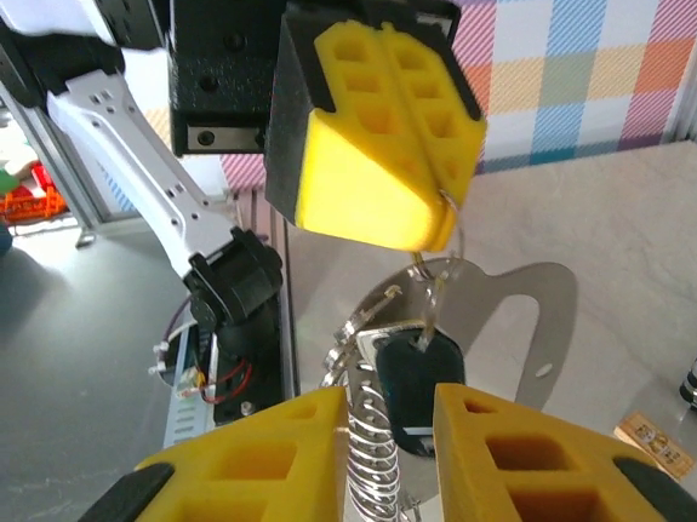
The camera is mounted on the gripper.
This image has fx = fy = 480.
Hey, is the small tan block at pixel (652, 443) more than 20 cm away from the gripper's fingertips if you measure in a straight line?
yes

In relation to the black-headed key, is the small tan block at pixel (652, 443) right or left in the image?
right

Does moving the black-headed key to where the small tan block at pixel (652, 443) is mean moving it farther from the camera or closer to the camera?
farther

